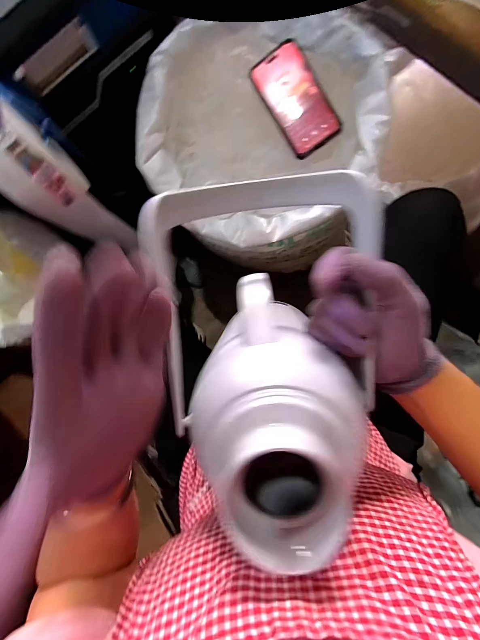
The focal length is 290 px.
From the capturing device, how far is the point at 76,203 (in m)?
0.407

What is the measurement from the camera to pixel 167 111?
1.482ft

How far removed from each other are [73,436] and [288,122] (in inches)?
20.29

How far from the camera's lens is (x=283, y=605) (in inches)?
6.73

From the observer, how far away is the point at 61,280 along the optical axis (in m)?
0.143

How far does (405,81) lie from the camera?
0.642m

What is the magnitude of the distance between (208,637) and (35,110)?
55.9 cm

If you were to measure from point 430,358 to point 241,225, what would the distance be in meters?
0.346

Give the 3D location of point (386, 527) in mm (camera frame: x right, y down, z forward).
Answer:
(105, 148, 206)

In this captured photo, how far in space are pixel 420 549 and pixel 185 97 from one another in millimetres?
645

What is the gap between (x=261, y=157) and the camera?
1.618 feet

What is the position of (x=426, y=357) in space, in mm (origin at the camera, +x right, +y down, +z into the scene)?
(150, 30, 232)

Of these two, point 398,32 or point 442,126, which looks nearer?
point 398,32

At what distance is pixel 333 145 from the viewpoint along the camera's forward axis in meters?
0.466

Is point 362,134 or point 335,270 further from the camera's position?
point 362,134

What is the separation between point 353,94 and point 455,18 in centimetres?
13.1

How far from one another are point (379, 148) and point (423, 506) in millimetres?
446

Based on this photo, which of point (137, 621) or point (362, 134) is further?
point (362, 134)

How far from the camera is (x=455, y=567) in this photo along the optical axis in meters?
0.183

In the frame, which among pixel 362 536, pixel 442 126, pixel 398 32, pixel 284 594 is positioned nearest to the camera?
pixel 284 594

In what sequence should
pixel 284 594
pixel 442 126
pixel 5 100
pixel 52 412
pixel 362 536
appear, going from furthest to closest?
pixel 442 126
pixel 5 100
pixel 362 536
pixel 284 594
pixel 52 412

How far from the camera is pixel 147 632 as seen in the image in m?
0.185

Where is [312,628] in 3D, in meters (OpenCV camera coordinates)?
(0.039, 0.165, 0.154)
